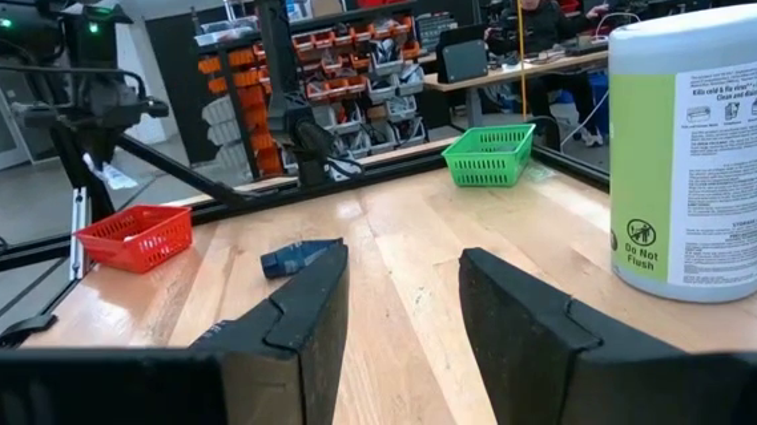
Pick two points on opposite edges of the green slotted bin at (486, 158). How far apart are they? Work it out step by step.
True size ≈ 13.6 cm
Edges: (442, 155), (530, 155)
Size in the image = 530 - 442 = 88 px
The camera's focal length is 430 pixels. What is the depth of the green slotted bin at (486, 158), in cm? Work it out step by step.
Depth = focal length * true size / size in the image = 430 * 13.6 / 88 = 66.5 cm
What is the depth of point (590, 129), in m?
3.076
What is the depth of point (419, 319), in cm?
38.5
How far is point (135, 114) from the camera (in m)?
0.570
